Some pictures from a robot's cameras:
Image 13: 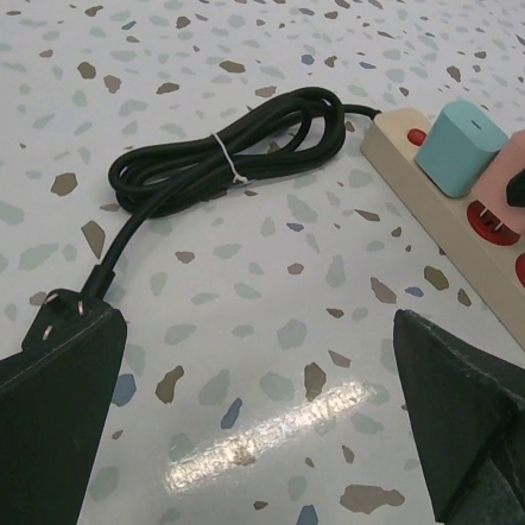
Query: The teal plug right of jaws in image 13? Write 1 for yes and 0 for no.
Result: 1
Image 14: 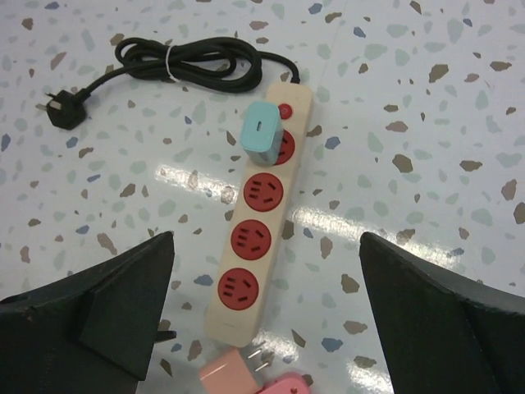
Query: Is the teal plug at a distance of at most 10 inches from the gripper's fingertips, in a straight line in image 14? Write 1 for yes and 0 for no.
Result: 1
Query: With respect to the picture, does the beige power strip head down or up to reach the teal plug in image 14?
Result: up
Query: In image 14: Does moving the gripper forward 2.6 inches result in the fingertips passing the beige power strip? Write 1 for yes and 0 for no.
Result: 1
